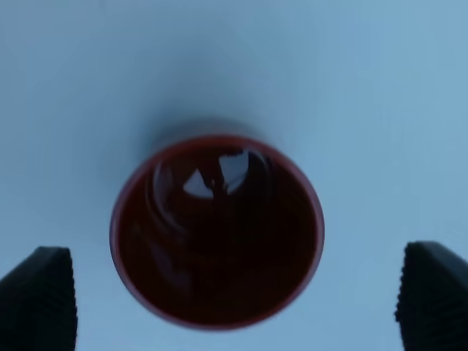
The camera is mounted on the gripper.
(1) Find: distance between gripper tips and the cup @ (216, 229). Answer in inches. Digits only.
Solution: 6.9
